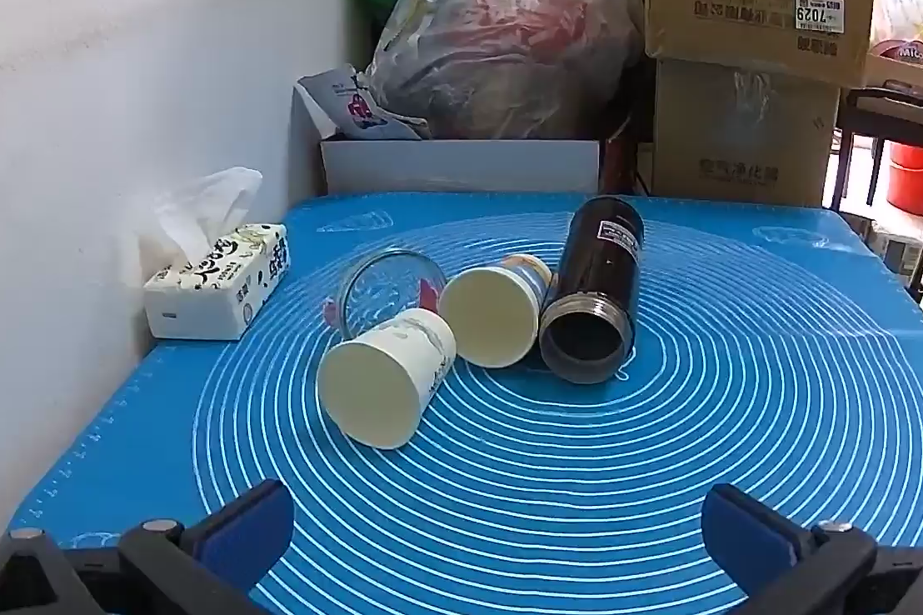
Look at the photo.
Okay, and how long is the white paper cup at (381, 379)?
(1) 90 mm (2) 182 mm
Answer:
(1) 90 mm
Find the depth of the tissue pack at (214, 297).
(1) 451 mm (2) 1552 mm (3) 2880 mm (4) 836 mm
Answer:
(1) 451 mm
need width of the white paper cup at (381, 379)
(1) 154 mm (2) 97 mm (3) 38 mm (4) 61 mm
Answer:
(4) 61 mm
